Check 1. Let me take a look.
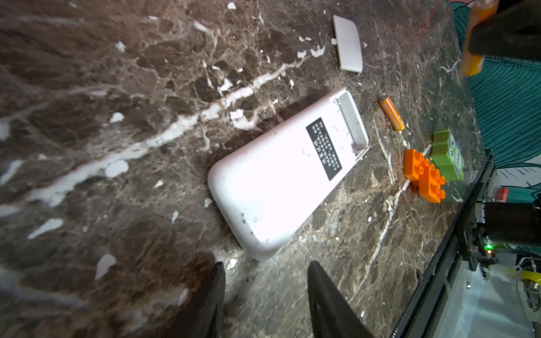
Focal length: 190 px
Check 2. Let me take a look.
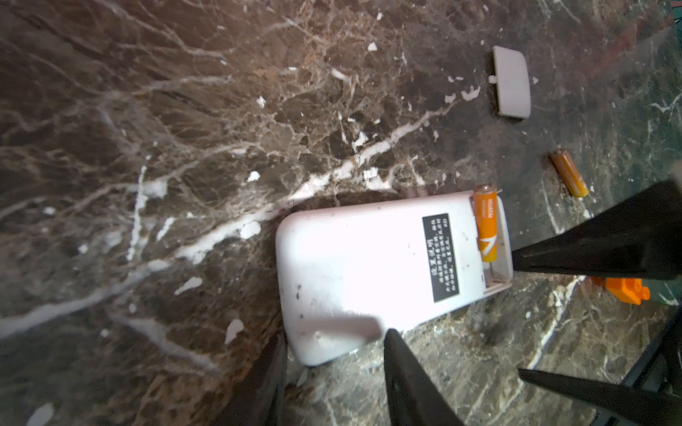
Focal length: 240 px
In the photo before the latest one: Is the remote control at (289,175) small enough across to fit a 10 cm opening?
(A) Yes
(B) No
A
